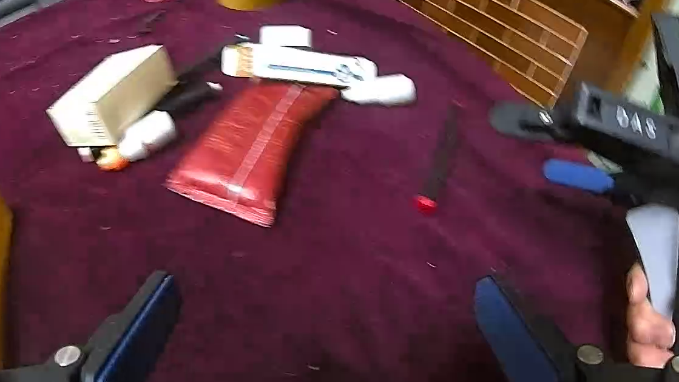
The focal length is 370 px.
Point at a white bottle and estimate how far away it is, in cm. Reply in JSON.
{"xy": [381, 92], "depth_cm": 34.7}
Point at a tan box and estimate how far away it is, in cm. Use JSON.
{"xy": [111, 101], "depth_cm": 25.8}
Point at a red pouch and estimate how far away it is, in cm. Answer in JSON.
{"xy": [252, 143], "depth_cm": 28.1}
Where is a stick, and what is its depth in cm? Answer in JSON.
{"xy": [440, 161], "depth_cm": 31.7}
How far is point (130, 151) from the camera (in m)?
0.270
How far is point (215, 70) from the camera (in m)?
0.380
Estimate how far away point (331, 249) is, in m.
0.252
